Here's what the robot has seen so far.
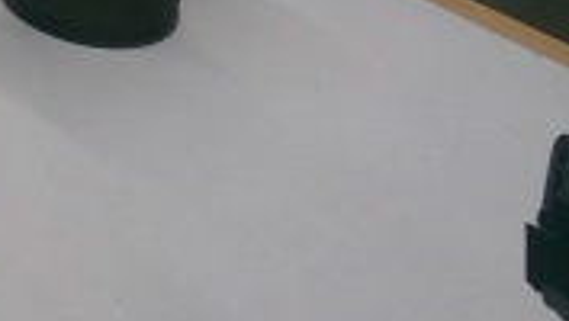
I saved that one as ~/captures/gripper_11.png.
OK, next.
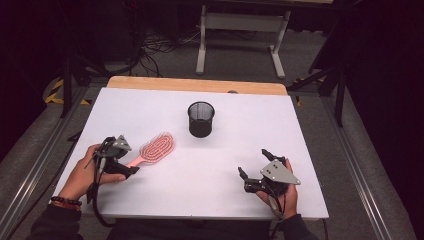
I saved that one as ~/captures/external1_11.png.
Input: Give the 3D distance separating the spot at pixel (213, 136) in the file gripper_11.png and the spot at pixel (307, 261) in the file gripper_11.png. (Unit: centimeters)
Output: 6.3 centimetres
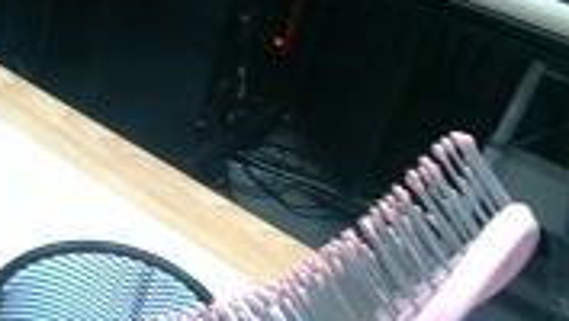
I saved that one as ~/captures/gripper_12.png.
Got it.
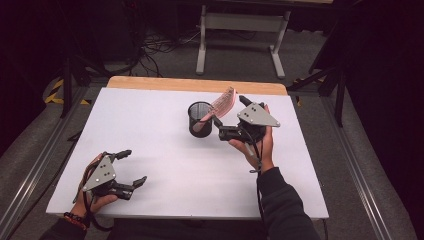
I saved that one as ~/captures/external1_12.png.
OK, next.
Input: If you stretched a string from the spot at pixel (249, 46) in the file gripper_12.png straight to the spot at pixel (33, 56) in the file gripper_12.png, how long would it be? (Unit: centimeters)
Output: 66.4 centimetres
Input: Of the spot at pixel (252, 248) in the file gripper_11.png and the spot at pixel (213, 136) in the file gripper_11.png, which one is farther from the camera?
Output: the spot at pixel (213, 136) in the file gripper_11.png
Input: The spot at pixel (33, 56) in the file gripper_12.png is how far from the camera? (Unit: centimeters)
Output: 150.0 centimetres
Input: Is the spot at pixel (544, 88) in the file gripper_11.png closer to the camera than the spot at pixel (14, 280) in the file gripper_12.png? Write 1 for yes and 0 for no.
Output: 0
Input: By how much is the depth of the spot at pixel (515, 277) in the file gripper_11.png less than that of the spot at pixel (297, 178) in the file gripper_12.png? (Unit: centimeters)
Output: 172.6 centimetres
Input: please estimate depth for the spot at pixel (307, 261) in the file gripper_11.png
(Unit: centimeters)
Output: 22.9 centimetres
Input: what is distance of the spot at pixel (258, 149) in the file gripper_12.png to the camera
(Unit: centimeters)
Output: 207.8 centimetres
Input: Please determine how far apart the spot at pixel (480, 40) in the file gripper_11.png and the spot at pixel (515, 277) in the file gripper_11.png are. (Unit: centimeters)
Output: 19.9 centimetres
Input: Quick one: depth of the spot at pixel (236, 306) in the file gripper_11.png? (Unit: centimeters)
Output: 20.5 centimetres
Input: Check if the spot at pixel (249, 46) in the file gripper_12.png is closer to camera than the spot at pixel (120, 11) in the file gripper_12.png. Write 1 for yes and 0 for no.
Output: 0
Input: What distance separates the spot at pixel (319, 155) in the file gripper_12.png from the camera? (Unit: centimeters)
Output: 199.4 centimetres
